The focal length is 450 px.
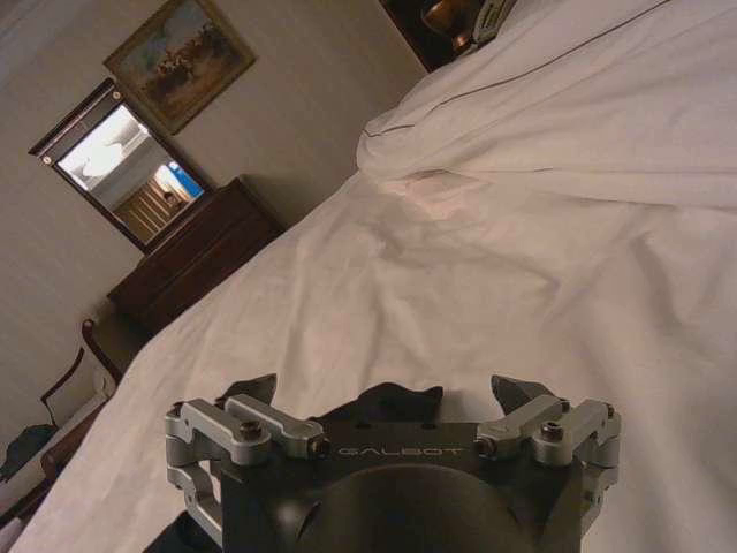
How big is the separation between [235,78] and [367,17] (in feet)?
3.31

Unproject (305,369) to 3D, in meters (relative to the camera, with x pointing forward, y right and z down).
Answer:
(0.544, -0.069, 0.107)

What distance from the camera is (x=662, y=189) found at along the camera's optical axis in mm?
305

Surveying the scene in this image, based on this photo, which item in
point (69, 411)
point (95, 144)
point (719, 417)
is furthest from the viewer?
point (69, 411)

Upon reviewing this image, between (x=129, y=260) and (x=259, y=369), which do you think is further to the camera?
(x=129, y=260)

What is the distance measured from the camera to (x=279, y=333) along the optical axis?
0.69 meters

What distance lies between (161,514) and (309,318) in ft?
0.96

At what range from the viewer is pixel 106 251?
3.21 m

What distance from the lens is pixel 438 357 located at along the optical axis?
402 millimetres

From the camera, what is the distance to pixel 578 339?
0.29m

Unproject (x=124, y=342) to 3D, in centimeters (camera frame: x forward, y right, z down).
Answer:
(293.7, -156.1, 40.9)

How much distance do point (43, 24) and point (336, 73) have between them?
184.8 centimetres

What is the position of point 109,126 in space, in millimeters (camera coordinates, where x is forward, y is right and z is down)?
(2991, -1694, -1032)

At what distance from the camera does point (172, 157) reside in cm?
311.1

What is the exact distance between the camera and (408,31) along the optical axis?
309.2 centimetres

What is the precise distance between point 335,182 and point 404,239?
2.81m

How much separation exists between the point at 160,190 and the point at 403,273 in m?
3.06

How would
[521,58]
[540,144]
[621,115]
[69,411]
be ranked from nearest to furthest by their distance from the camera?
[621,115]
[540,144]
[521,58]
[69,411]

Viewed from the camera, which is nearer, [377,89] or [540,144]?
[540,144]

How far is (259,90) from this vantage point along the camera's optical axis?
10.247 feet

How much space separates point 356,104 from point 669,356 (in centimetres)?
330.1

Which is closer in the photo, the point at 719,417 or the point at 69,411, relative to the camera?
the point at 719,417

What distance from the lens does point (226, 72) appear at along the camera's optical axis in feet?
10.01
